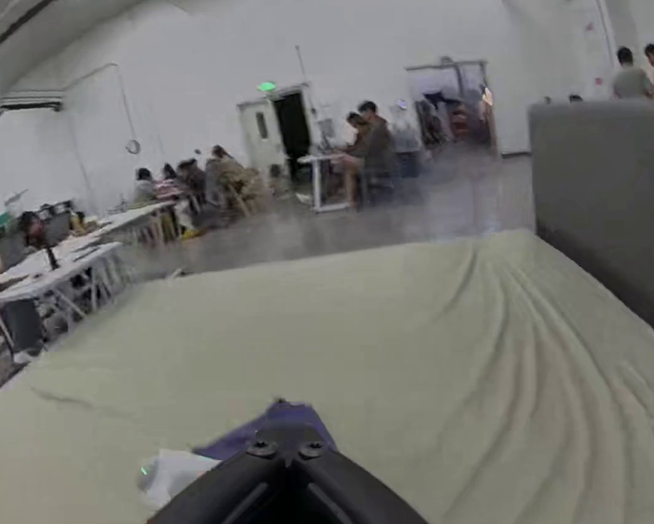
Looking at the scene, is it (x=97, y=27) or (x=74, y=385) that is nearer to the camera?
(x=74, y=385)

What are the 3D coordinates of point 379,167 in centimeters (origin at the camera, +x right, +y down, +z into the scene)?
(67.2, -118.3, 432.2)

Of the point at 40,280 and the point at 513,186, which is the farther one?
the point at 513,186

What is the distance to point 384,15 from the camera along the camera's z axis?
19.333ft

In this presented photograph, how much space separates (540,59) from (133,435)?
28.048ft

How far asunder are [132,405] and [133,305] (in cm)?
77.0

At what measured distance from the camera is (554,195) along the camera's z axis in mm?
1096

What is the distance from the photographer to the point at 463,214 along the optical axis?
3.622 metres

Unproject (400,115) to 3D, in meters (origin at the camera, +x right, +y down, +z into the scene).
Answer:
(1.520, -2.936, 6.634)

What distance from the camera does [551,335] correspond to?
69.6cm

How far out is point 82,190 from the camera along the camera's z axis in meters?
7.715

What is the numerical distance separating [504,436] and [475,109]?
761.0 cm

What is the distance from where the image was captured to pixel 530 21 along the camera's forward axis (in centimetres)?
551.7

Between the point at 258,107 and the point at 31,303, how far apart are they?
5.981 metres

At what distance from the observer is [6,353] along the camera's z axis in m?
2.074

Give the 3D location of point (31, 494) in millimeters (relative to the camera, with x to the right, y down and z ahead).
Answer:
(-603, 492, 441)

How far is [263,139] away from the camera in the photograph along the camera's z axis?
23.078 ft

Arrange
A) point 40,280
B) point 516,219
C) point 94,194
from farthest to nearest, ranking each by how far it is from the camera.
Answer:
point 94,194, point 516,219, point 40,280

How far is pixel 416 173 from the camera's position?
6.038 m

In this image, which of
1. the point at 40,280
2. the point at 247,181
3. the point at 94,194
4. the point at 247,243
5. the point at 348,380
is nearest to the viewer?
the point at 348,380

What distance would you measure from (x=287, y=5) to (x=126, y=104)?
431.8 centimetres

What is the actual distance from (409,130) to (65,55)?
876.6 cm
